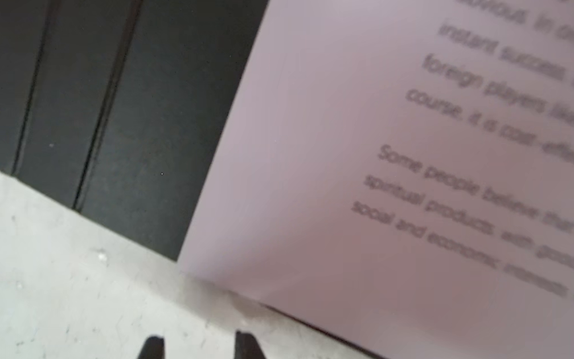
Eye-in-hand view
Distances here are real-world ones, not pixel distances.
<question>Work out how far the spot at 376,29 is from the spot at 264,50.</question>
<answer>around 2.3 cm</answer>
<question>Say the depth of the spot at 129,134.</question>
<answer>around 8.9 cm</answer>
<question>What's the distance from my viewpoint to the spot at 522,27?</question>
<answer>around 8.3 cm</answer>
<question>quick q: the spot at 264,50 under 6 cm from the cam?</question>
<answer>no</answer>
<question>please estimate depth for the spot at 309,278</question>
<answer>around 10.4 cm</answer>
<question>How far is the spot at 560,249 from where the picture was taken?</question>
<answer>around 10.1 cm</answer>
